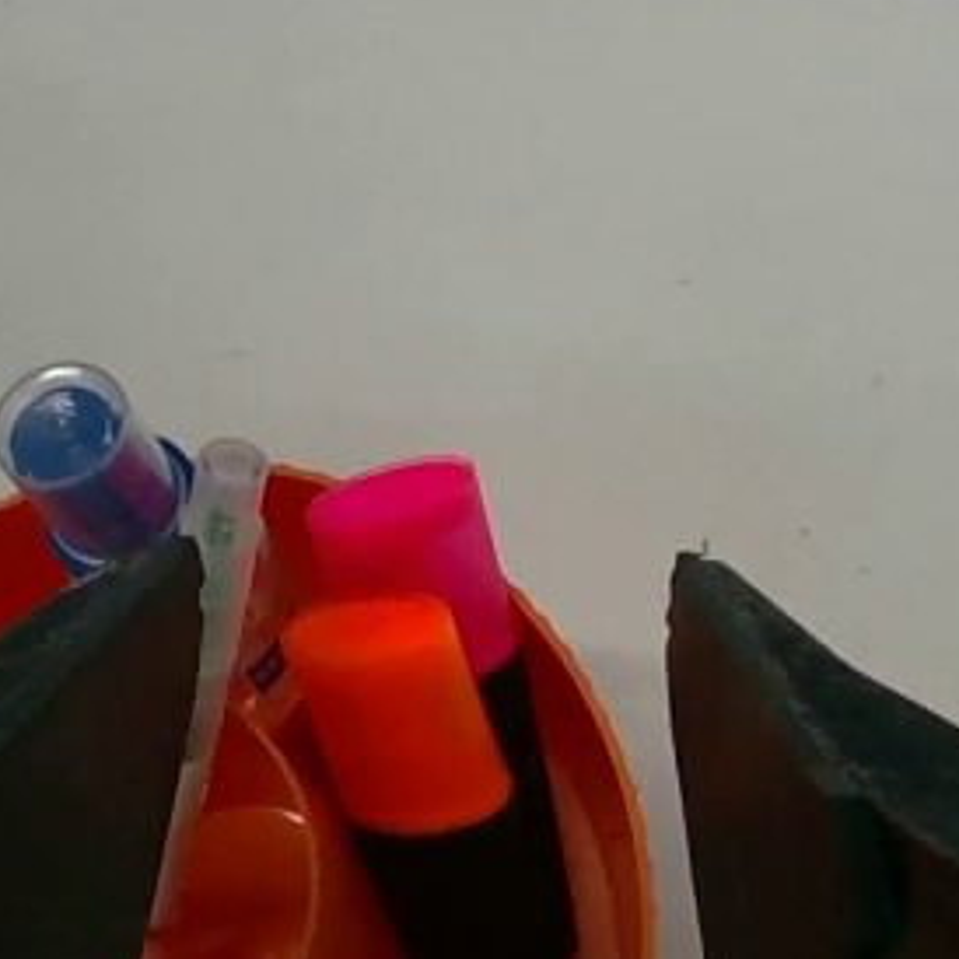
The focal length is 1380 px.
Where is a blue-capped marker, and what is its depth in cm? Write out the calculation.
Position in the image: (110, 488)
Edges: (31, 498), (141, 425)
Span in the image = sqrt((141 - 31)^2 + (498 - 425)^2) = 132 px
True span: about 1.6 cm
Distance = focal length * true span / span in the image = 1380 * 1.6 / 132 = 16.7 cm
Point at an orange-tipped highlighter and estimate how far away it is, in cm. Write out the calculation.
Position in the image: (383, 666)
Edges: (378, 888), (520, 829)
Span in the image = sqrt((520 - 378)^2 + (888 - 829)^2) = 154 px
True span: about 2.3 cm
Distance = focal length * true span / span in the image = 1380 * 2.3 / 154 = 20.6 cm
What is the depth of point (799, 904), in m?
0.084
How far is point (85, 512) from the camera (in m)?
0.174
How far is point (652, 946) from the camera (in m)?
0.201
